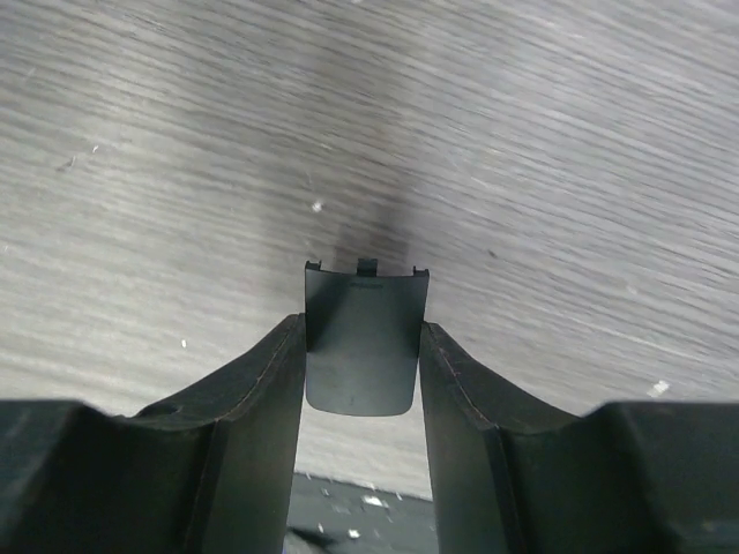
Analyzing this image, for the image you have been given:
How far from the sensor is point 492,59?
0.126 meters

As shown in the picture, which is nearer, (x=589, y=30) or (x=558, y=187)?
(x=589, y=30)

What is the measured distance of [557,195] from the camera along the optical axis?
0.146 m

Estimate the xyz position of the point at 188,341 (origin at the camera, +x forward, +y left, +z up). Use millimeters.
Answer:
(173, 70, -25)

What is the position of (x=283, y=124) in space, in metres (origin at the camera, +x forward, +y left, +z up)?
(0.135, 0.026, 0.046)

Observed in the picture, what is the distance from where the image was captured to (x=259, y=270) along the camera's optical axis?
159 mm

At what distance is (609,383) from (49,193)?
0.218m

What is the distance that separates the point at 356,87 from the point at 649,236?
0.359 feet

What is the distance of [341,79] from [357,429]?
141mm

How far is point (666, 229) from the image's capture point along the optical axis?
0.497ft

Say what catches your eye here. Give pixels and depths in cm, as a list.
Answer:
- thin black cover plate (360, 335): 14.4 cm

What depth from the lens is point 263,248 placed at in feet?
0.507

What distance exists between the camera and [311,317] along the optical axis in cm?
14.3

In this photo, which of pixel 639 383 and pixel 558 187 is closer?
pixel 558 187

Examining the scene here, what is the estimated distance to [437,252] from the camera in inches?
6.12

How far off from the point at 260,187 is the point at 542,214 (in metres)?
0.092

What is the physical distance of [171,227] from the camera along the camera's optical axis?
0.494ft

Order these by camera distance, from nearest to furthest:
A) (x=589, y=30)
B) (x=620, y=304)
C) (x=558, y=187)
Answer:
(x=589, y=30) → (x=558, y=187) → (x=620, y=304)
